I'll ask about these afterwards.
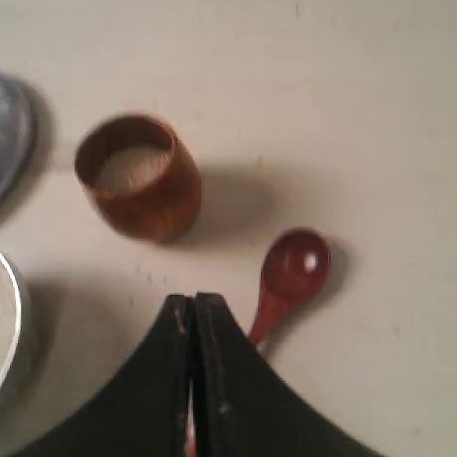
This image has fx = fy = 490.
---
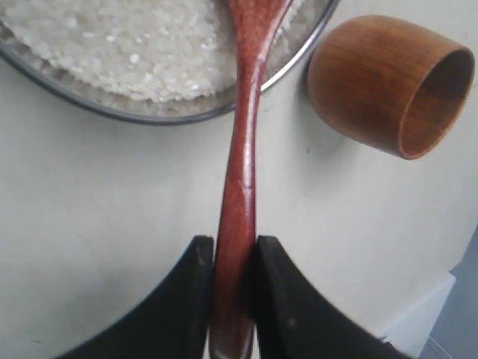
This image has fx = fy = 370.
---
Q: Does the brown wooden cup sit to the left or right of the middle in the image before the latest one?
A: left
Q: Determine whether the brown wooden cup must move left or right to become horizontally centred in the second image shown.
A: left
